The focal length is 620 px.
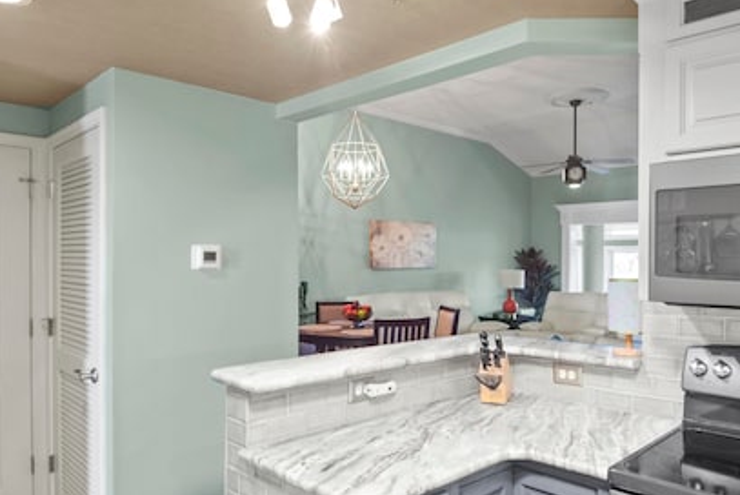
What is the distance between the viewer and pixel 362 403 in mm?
2220

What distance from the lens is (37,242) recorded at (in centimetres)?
352

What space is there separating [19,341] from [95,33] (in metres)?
1.96

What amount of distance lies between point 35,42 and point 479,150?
21.9 ft

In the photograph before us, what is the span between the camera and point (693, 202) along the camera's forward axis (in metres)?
1.69

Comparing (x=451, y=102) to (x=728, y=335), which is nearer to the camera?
(x=728, y=335)

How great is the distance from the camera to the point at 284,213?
3407mm

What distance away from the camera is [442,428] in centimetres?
213

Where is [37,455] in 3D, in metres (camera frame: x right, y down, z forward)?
(-1.81, 1.13, 3.58)

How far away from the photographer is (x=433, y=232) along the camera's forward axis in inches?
303

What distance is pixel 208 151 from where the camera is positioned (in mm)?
3094

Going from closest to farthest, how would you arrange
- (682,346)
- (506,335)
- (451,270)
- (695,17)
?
(695,17) → (682,346) → (506,335) → (451,270)

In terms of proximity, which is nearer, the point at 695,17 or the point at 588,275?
the point at 695,17

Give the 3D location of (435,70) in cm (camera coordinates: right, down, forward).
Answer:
(26, -71, 242)

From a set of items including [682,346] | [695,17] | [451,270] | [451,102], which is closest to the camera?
[695,17]

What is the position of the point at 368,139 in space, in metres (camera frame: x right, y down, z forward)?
(-0.01, -1.21, 6.81)

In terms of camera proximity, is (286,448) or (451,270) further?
(451,270)

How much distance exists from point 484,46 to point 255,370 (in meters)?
1.39

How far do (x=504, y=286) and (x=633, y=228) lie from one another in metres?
2.29

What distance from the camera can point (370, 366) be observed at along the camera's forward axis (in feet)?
7.04

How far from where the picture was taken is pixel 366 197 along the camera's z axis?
5.37 metres

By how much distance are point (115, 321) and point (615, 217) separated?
7.47 meters

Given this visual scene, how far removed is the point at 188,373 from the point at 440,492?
169cm
